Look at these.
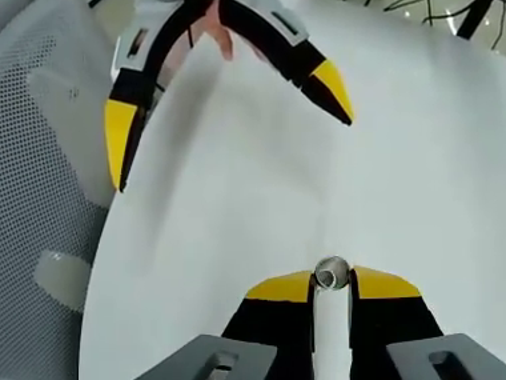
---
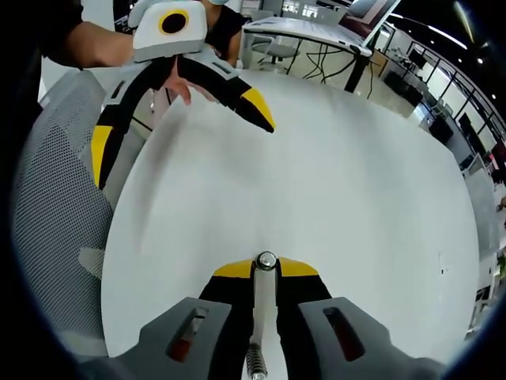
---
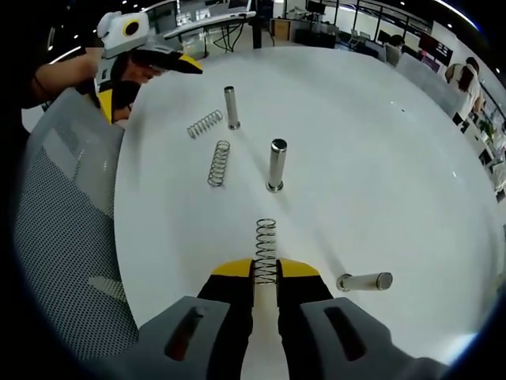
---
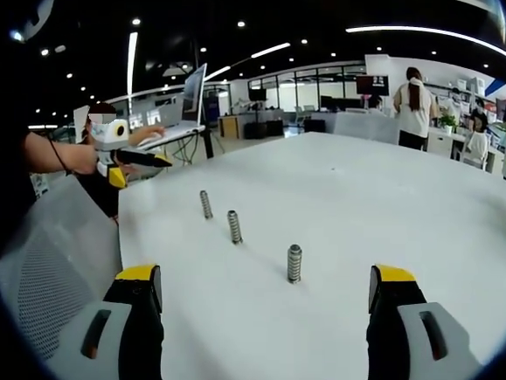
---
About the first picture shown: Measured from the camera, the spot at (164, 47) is 16.4 cm away.
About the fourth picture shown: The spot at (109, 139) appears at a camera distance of 28.1 cm.
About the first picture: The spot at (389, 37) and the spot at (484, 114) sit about 18.3 cm from each other.
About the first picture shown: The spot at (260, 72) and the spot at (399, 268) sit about 25.5 cm from each other.
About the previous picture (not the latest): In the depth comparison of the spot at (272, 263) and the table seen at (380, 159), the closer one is the spot at (272, 263).
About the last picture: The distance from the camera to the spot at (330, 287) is 19.1 cm.
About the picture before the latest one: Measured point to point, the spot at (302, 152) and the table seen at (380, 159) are 11.4 cm apart.
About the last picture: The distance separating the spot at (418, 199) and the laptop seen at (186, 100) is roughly 98.7 cm.
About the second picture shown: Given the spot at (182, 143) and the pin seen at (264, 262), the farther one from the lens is the spot at (182, 143).
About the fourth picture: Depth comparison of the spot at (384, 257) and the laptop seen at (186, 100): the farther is the laptop seen at (186, 100).
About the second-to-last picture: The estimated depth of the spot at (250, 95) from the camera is 25.6 cm.
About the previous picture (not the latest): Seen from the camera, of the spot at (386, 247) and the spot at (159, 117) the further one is the spot at (159, 117).
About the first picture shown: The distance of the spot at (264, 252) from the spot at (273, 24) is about 17.3 cm.
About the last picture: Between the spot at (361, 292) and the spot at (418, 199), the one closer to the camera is the spot at (361, 292).
